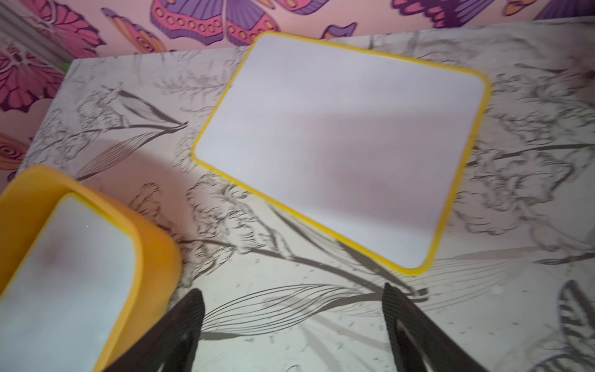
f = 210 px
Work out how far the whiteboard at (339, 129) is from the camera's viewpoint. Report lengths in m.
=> roughly 0.245 m
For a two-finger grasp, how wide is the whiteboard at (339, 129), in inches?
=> roughly 8.4 in
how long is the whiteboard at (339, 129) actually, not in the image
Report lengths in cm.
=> roughly 29.7 cm
